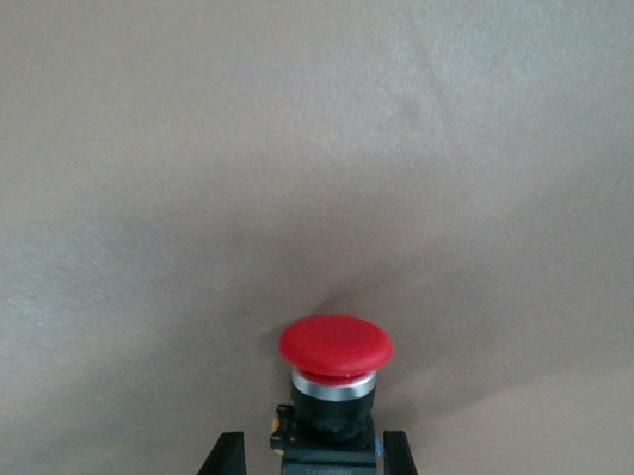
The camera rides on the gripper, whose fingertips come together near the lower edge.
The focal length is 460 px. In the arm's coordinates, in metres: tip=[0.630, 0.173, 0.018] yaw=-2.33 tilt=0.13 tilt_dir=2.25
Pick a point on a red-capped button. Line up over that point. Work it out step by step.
Red-capped button: pixel (338, 349)
Spot straight below the gripper: (312, 454)
Gap right in the image ≈ 0.010 m
Gap up in the image ≈ 0.039 m
Image right, in the arm's axes = (cos(yaw), sin(yaw)) = (cos(-2.33), sin(-2.33)) = (-0.688, -0.725)
Image up, in the arm's axes = (-sin(yaw), cos(yaw)) = (0.725, -0.688)
Move = gap right × image right + gap up × image up = 0.010 × (-0.688, -0.725) + 0.039 × (0.725, -0.688) = (0.021, -0.034) m
Goal = tip + move = (0.630, 0.173) + (0.021, -0.034) = (0.651, 0.139) m
Length of the move = √(0.021² + (-0.034)²) = 0.040 m
Already lined up (within 0.02 m)? 0.040 ≥ 0.02, so no
